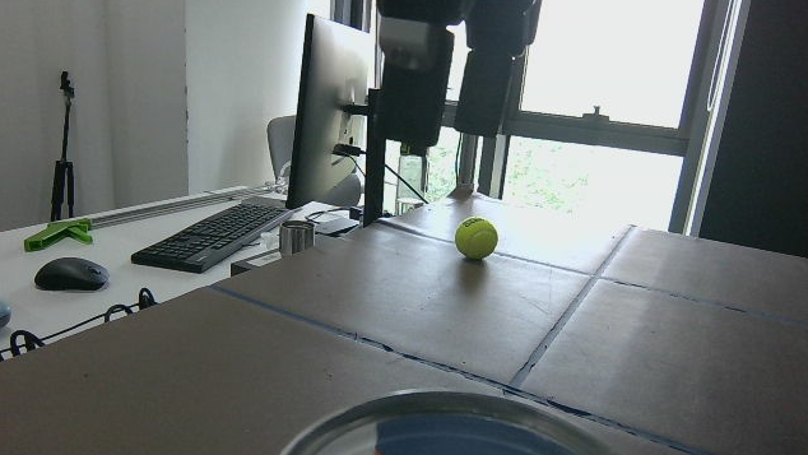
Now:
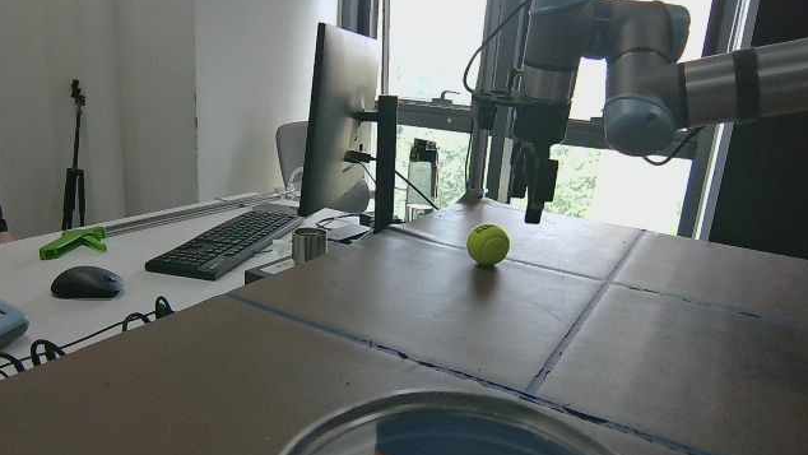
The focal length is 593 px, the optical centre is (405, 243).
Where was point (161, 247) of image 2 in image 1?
[148, 240]
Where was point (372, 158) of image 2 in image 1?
[362, 152]
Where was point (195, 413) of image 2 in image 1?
[175, 404]
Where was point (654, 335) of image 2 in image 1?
[640, 329]
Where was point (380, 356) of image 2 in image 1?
[364, 348]
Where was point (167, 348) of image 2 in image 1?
[148, 339]
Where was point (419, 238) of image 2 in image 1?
[408, 232]
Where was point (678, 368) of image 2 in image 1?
[663, 362]
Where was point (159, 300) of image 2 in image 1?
[143, 291]
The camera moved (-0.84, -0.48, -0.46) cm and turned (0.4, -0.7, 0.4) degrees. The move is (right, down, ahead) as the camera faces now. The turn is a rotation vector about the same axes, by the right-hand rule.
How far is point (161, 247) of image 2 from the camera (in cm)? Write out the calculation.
Match in image 1: (148, 240)
Lens distortion: small
Corrected for the turn = (148, 240) rotated by (-0.4, 0.7, -0.4) degrees = (157, 246)
Shift in x = 157 − 161 = -4 px, too small to triangulate
Estimated depth ≈ 121.0 cm
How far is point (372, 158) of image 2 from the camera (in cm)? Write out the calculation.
Match in image 1: (362, 152)
Lens distortion: small
Corrected for the turn = (362, 152) rotated by (-0.4, 0.7, -0.4) degrees = (369, 157)
Shift in x = 369 − 372 = -3 px, too small to triangulate
Estimated depth ≈ 128.2 cm
